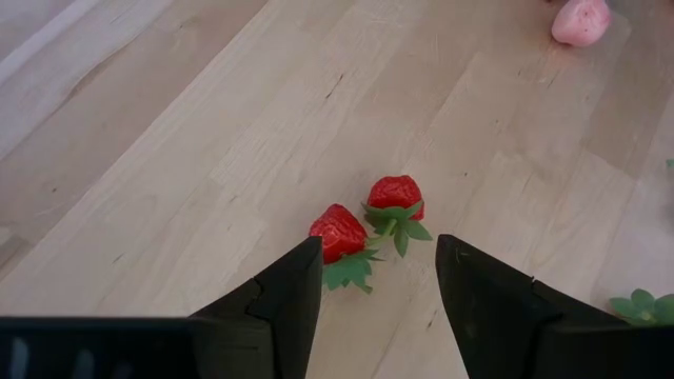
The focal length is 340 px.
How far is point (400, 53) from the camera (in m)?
0.235
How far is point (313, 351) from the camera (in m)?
0.179
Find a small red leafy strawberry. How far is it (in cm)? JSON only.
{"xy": [394, 206], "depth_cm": 17.9}
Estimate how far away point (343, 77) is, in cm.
22.4
